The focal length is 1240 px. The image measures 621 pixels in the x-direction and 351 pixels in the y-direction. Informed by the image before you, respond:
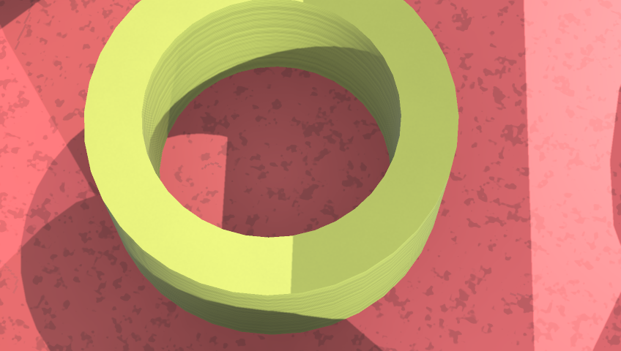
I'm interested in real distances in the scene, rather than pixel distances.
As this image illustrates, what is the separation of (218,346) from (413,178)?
8.5cm

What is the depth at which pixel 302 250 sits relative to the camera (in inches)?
13.77

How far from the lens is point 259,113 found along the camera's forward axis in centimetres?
41.7

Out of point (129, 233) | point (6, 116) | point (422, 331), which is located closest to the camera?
point (129, 233)

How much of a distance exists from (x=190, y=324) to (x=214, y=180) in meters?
0.048

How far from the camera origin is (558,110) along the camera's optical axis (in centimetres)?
41.7

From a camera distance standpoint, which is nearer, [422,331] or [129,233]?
[129,233]

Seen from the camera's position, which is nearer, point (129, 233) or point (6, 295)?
point (129, 233)

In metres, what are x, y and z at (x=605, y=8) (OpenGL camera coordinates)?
(0.102, 0.058, -0.431)

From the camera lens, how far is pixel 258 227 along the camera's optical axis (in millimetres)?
403

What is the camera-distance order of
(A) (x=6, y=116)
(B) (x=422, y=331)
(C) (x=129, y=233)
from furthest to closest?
1. (A) (x=6, y=116)
2. (B) (x=422, y=331)
3. (C) (x=129, y=233)

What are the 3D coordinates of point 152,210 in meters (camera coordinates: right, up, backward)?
(-0.045, -0.010, -0.354)

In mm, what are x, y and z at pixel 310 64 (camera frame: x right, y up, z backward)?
(0, 37, -417)

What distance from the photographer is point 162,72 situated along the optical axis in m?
0.378

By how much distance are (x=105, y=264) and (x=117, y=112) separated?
5.9 cm

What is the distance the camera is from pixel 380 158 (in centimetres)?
41.1

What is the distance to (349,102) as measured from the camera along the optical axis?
418mm

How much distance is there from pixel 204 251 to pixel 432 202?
66mm

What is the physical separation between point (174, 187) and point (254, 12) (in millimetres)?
65

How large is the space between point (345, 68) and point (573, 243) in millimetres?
93

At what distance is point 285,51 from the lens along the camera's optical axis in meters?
0.411

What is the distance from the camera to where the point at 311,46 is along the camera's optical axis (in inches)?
15.89
